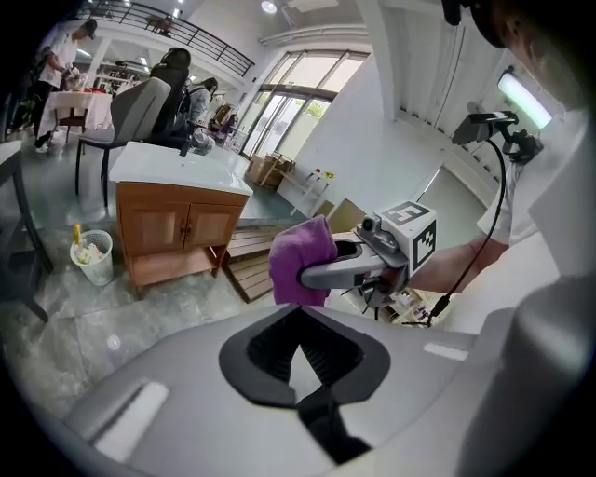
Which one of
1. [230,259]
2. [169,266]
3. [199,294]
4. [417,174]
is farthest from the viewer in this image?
[417,174]

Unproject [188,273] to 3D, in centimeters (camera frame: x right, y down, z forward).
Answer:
(-73.4, 25.0, 79.3)

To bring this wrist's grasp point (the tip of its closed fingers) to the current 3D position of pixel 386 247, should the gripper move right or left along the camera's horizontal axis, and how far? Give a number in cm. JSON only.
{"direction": "right", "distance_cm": 10.1}

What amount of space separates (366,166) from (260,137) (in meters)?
3.491

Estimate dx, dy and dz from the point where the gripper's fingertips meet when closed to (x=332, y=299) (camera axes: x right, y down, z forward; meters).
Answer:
(0.440, 0.749, 1.558)

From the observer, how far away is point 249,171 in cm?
271.4

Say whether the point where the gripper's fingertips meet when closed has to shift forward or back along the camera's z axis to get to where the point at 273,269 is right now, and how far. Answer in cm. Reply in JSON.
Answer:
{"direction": "forward", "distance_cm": 5.0}

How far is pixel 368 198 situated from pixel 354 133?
1311 millimetres

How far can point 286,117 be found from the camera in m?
3.382

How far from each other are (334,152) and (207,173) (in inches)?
100.90

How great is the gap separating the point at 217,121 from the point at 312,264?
6.533 m

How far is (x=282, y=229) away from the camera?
1941 mm

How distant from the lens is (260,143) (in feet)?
12.757

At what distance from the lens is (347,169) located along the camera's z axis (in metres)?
2.383

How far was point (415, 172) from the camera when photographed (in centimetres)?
181.0

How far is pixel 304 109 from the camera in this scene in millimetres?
3070

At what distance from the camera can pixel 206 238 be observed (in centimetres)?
70.8

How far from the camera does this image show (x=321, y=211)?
106.89 inches

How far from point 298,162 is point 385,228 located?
3.167 meters

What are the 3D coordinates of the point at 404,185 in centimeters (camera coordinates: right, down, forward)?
(177.8, -84.2, 193.2)

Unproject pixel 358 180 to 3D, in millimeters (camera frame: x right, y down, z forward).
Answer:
(1086, -1011, 2314)

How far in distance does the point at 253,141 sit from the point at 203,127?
3740 millimetres

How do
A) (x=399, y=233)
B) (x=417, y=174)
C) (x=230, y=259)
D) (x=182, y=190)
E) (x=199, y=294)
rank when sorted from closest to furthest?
(x=399, y=233) < (x=182, y=190) < (x=199, y=294) < (x=230, y=259) < (x=417, y=174)

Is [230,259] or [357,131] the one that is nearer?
[230,259]

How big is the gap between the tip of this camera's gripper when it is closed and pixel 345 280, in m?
0.065

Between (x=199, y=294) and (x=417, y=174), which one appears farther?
(x=417, y=174)
